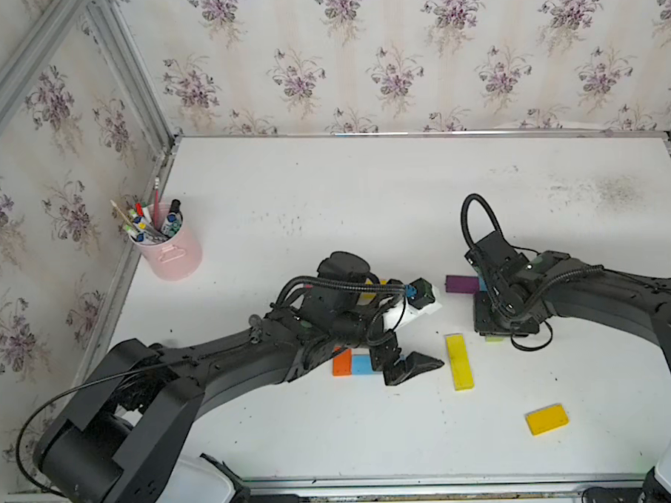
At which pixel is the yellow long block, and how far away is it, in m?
(462, 371), 0.884 m
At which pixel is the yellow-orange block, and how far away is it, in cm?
(546, 419), 83.9 cm
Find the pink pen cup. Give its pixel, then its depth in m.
(177, 258), 0.948 m
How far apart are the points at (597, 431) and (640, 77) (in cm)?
74.8
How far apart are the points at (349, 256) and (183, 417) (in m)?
0.325
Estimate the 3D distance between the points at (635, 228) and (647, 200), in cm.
7.8
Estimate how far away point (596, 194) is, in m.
1.140
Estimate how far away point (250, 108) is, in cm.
122.3
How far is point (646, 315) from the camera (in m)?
0.523
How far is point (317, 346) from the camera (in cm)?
65.8
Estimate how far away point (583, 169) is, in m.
1.186
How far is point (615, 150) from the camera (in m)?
1.239
